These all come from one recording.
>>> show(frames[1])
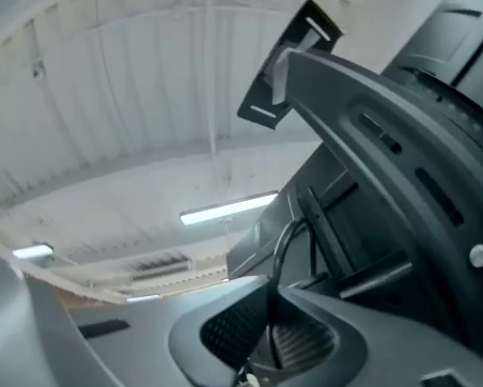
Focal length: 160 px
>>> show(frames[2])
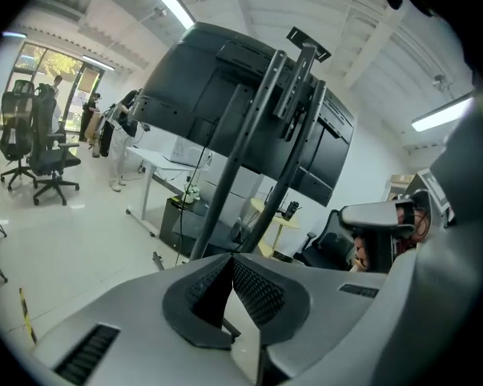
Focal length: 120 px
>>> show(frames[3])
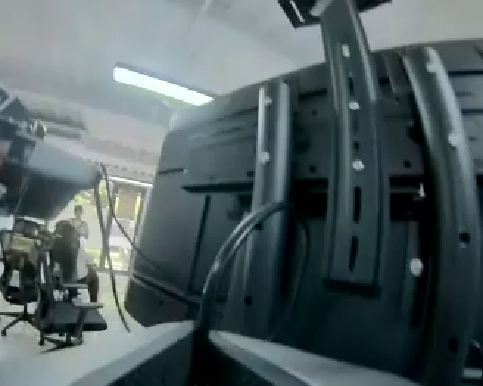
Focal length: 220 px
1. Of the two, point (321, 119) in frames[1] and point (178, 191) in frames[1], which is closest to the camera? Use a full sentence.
Looking at point (321, 119) in frames[1] and point (178, 191) in frames[1], the camera sits closer to point (321, 119) in frames[1].
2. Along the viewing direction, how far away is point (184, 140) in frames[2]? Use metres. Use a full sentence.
Along the camera's viewing axis, point (184, 140) in frames[2] is 1.04 m out.
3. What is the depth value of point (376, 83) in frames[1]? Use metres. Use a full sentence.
Measured from the camera, point (376, 83) in frames[1] is 0.09 m away.
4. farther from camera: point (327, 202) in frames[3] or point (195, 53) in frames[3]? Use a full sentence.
Of point (327, 202) in frames[3] and point (195, 53) in frames[3], the one sitting further away is point (195, 53) in frames[3].
